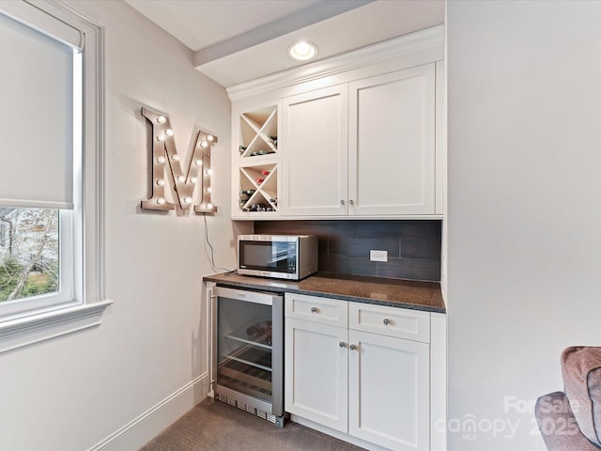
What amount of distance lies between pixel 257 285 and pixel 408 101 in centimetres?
152

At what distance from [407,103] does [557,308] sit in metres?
1.28

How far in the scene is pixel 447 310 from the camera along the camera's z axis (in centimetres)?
119

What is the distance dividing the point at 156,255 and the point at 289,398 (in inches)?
49.3

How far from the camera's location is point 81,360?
131 centimetres

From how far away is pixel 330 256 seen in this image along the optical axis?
87.7 inches

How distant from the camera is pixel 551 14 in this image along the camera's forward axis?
104 cm

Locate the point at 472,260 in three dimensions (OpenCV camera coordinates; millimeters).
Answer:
(741, 151, 1132)

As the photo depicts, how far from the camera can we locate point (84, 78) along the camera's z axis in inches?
51.7

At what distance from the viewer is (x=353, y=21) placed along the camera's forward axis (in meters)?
1.48

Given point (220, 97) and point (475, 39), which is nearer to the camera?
point (475, 39)

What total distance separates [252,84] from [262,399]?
232cm

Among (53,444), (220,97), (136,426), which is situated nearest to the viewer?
(53,444)

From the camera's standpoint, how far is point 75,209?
130 cm

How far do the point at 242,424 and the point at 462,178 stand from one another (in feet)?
6.40

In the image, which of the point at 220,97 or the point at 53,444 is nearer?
the point at 53,444

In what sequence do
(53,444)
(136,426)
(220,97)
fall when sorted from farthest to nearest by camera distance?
(220,97)
(136,426)
(53,444)

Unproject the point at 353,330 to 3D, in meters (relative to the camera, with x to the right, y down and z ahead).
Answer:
(0.30, 0.60, 1.51)

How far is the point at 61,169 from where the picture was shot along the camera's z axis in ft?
4.16

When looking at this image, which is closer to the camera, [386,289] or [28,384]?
[28,384]

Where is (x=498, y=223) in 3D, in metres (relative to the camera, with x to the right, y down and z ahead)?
(0.82, -0.01, 1.09)

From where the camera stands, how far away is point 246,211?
7.27 feet

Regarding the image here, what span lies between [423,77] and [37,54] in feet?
6.49
